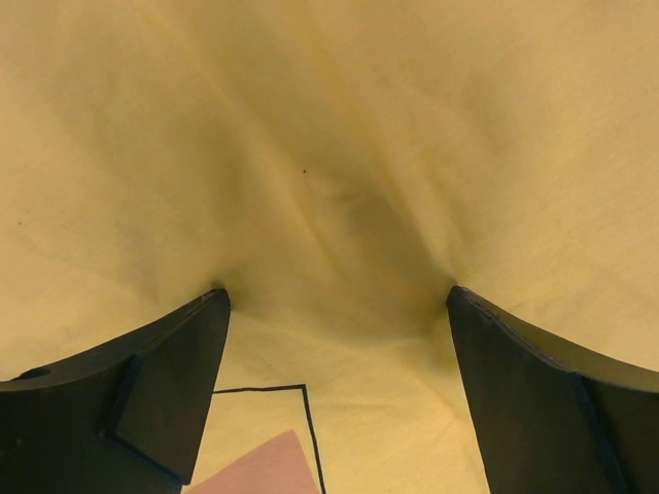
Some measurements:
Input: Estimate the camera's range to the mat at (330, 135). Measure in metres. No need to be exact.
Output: 0.12
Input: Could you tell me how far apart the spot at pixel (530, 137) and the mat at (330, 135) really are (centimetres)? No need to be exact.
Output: 6
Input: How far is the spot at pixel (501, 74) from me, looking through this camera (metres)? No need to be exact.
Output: 0.12
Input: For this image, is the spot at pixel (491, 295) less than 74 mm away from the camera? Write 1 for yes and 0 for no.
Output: 0
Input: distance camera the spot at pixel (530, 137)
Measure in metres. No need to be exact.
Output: 0.12
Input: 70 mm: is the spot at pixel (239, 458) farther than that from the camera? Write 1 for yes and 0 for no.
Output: 1
